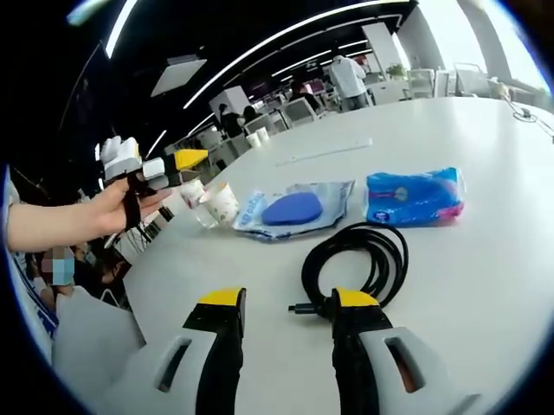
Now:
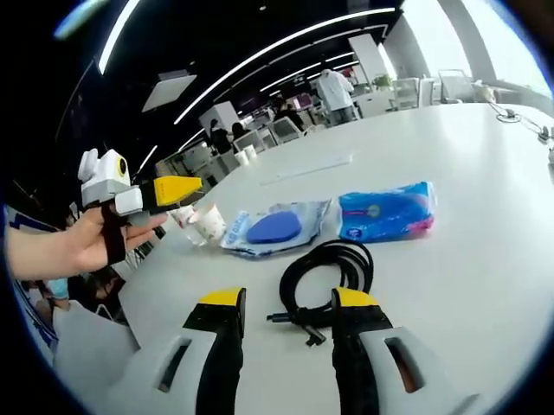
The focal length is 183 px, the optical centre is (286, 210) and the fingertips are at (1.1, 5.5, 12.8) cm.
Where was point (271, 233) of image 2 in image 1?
[289, 214]
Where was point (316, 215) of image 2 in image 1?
[339, 196]
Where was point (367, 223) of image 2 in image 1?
[394, 207]
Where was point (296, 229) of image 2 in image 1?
[317, 211]
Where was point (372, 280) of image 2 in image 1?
[407, 267]
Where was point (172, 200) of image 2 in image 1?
[190, 163]
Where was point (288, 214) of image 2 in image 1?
[308, 195]
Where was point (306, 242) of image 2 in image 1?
[330, 224]
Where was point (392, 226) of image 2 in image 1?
[421, 211]
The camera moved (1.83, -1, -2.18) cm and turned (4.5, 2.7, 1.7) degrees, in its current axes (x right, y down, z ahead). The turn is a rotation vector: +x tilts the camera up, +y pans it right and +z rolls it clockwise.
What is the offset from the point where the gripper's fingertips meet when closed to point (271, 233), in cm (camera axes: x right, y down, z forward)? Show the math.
Same point in image 1: (289, 214)
Lens distortion: small
Corrected for the turn = (289, 214) rotated by (-4.5, -2.7, -1.7) degrees = (281, 228)
Disparity in x = 281 - 271 = 10 px
Pixels from centre = 281 - 286 = -5 px
Depth = (focal length * move right - pixels from centre * move ahead) / disparity = (183 * 1.83 - (-5) * (-2.18)) / 10 = (334.89 - 10.9) / 10 = 323.99 / 10 = 32.4 cm
Right of the camera = (x - centre x) * depth / focal length = (271 - 286) * 32.4 / 183 = -2.7 cm
Down from the camera = (y - centre y) * depth / focal length = (233 - 210) * 32.4 / 183 = 4.1 cm
From the fingertips = (right, down, depth) - fingertips = (-2.7, 4.1, 32.4) - (1.1, 5.5, 12.8) = (-3.8, -1.4, 19.6) cm
Would closing now pinch that exact spot? no
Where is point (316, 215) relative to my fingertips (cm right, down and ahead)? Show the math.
Same point in image 1: (339, 196)
Lens distortion: too large to triangulate
Depth by eye ~ 28.9 cm
Right of the camera = (x - centre x) * depth / focal length = (316 - 286) * 28.9 / 183 = 4.7 cm
Down from the camera = (y - centre y) * depth / focal length = (215 - 210) * 28.9 / 183 = 0.8 cm
From the fingertips = (right, down, depth) - fingertips = (4.7, 0.8, 28.9) - (1.1, 5.5, 12.8) = (3.6, -4.7, 16.1) cm
Would closing now pinch that exact spot? no
